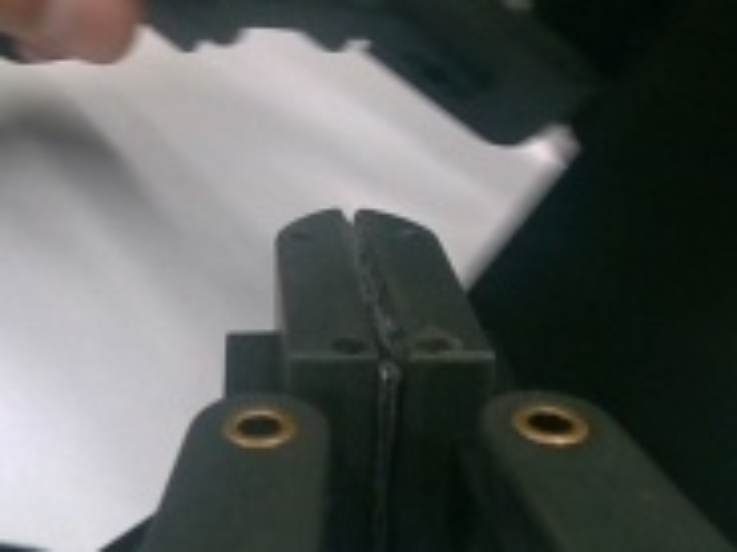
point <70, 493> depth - 6.7 inches
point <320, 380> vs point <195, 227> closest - point <320, 380>
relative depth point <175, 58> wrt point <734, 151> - 5.7 inches
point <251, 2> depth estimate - 5.4 inches
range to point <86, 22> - 5.3 inches
